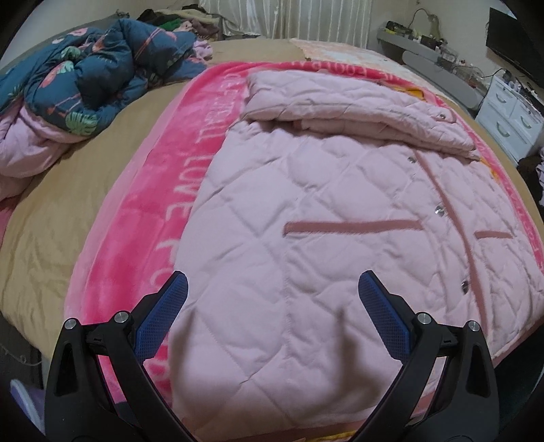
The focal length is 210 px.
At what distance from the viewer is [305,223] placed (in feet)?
0.589

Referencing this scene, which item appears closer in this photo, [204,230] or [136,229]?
[204,230]

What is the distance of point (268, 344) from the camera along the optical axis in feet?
0.413

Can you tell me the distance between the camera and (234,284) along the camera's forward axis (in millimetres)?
150

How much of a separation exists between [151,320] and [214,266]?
3.52 inches

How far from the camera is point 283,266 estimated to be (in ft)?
0.515

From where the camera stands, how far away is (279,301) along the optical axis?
0.468 feet

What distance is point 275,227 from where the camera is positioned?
17.8 cm

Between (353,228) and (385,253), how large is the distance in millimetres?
36

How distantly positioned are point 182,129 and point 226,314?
35.5cm

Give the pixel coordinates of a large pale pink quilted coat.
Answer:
(306, 211)

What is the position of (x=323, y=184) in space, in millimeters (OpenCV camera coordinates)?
(54, -34, 213)

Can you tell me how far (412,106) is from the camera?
11.60 inches

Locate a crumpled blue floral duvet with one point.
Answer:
(85,74)

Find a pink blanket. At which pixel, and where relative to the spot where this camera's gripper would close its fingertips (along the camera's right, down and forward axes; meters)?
(142, 203), offset (-0.169, -0.051, 0.108)

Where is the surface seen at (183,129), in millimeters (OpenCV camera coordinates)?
(-171, -170, 358)

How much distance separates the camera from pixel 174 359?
4.48 inches

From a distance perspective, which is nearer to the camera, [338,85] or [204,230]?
[204,230]

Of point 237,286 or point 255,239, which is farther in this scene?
point 255,239

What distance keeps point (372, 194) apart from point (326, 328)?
0.143 meters

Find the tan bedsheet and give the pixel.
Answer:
(44, 221)
